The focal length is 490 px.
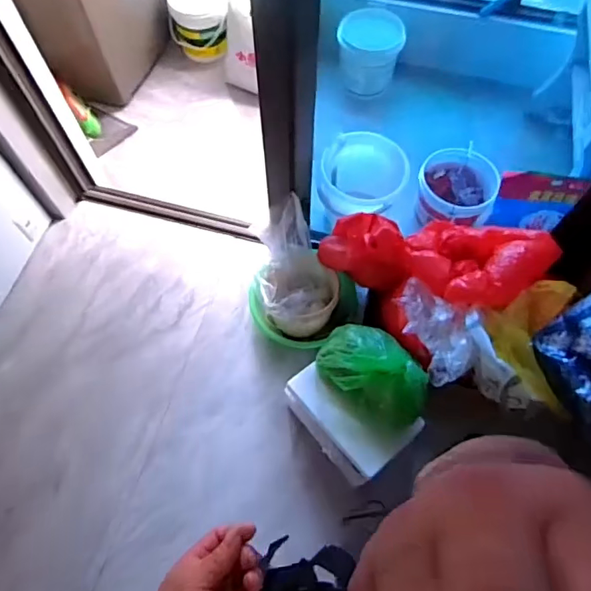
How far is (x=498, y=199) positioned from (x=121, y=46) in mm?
1526

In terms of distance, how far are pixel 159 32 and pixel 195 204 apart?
80.6 centimetres

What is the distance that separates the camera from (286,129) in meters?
1.189

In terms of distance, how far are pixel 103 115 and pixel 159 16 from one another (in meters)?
0.516

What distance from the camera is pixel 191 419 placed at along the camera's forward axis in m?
1.459

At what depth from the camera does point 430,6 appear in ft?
6.061

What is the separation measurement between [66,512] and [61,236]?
0.903 m

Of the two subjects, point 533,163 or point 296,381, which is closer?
point 296,381

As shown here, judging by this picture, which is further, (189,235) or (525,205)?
(189,235)

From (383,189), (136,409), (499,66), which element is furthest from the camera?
(499,66)

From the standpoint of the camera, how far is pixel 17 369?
156.7 centimetres

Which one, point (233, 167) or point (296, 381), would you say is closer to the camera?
point (296, 381)

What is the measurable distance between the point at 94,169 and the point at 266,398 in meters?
1.108

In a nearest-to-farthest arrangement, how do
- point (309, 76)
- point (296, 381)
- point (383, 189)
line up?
point (309, 76), point (296, 381), point (383, 189)

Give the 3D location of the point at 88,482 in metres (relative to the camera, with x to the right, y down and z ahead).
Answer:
(-0.593, 0.536, 1.426)

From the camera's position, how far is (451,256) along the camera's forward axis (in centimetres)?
131.0

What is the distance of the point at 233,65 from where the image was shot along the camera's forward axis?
191.6 cm

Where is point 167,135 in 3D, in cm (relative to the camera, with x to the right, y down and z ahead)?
(-52.8, -66.0, 197.7)

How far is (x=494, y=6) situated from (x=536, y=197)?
88.1 centimetres

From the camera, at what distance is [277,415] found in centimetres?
144.8

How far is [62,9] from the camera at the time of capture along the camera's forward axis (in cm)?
164.5

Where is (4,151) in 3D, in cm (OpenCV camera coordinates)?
(-87.7, -43.3, 144.1)

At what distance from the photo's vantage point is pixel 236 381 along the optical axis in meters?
1.500
